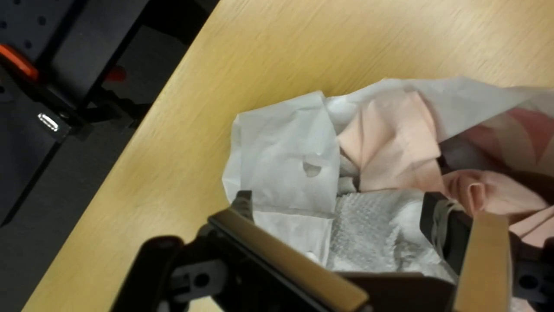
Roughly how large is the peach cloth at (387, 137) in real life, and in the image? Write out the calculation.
Actual span: about 7.0 cm
Opposite edges: (379, 97), (397, 188)
Span in the image = sqrt((397 - 379)^2 + (188 - 97)^2) = 93 px
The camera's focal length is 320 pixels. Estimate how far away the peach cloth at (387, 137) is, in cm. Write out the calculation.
Distance from the camera = focal length * actual span / span in the image = 320 * 7.0 / 93 = 24.1 cm
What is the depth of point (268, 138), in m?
0.255
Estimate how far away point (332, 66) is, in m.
0.290
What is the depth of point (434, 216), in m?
0.149
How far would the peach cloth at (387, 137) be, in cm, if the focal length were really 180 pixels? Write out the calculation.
Distance from the camera = focal length * actual span / span in the image = 180 * 7.0 / 93 = 13.5 cm
